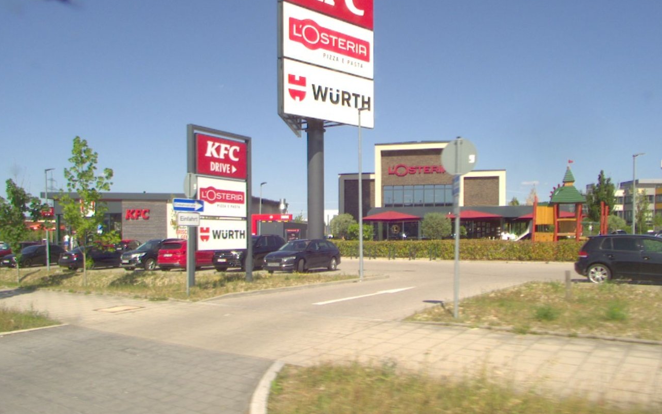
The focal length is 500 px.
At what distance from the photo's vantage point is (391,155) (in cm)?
4726

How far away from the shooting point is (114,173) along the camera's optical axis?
68.4ft

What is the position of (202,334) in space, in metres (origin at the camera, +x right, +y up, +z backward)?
(-2.00, -1.91, -7.74)

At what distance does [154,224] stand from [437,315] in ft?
167

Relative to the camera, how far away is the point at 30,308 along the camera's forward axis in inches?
438

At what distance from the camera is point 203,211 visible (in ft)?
41.1

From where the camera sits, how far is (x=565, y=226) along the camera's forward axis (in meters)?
30.1

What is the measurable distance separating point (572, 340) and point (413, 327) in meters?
2.24

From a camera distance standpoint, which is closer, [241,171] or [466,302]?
[466,302]

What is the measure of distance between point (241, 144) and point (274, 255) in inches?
266

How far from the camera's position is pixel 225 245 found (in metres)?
15.0

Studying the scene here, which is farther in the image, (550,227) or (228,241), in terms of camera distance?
(550,227)

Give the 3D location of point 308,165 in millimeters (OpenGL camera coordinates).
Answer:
(-1663, 2797, -36520)

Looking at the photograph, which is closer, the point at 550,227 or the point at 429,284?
the point at 429,284

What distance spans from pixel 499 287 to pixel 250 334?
9114mm

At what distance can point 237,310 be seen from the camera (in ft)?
32.7

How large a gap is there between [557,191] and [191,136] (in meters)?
22.6

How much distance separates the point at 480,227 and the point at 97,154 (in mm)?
33636

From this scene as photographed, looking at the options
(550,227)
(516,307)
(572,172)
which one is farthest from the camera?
(550,227)

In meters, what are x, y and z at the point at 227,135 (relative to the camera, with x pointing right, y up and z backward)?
(-3.08, 2.04, -15.24)

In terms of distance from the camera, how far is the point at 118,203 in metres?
56.1

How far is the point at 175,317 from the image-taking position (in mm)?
9396

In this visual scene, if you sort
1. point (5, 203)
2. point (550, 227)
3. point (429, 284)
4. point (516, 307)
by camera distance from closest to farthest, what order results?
point (516, 307), point (429, 284), point (5, 203), point (550, 227)
